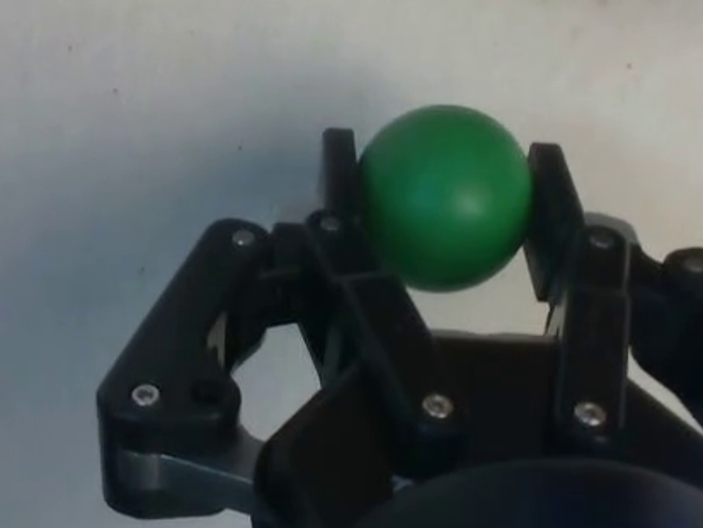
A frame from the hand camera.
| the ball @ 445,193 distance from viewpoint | 8 in |
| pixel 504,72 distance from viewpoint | 12 in |
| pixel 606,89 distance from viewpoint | 13 in |
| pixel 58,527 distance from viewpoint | 15 in |
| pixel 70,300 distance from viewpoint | 13 in |
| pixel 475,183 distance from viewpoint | 8 in |
